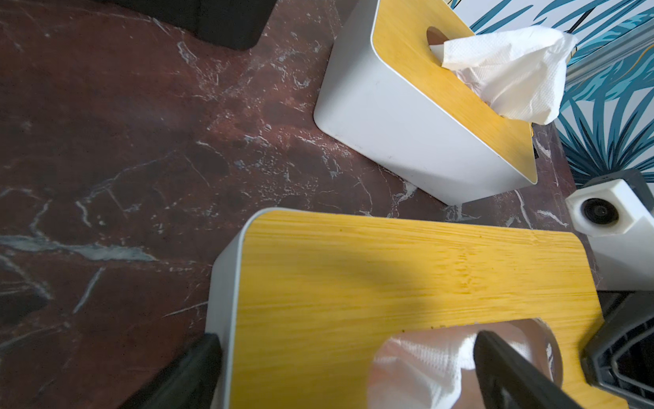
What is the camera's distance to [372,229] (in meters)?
0.116

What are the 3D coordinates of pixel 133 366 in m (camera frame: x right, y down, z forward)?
(-0.100, 0.079, 0.151)

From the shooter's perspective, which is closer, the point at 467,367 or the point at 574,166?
the point at 467,367

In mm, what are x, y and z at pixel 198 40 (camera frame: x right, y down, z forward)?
(-100, -121, 211)

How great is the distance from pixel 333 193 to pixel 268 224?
0.140m

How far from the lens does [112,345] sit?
0.489ft

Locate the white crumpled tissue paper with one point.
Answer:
[420,370]

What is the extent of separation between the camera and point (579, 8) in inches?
18.76

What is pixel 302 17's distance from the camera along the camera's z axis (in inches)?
10.73

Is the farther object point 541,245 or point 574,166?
point 574,166

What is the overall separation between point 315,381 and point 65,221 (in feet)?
0.503

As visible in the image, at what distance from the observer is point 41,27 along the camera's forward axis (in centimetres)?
16.6

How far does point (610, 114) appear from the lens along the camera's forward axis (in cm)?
57.4

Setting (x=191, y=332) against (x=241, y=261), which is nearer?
(x=241, y=261)

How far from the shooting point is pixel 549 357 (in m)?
0.136

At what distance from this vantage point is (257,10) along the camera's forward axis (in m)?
0.185

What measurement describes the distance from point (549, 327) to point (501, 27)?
1.974 ft

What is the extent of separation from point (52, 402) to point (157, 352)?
1.58 inches
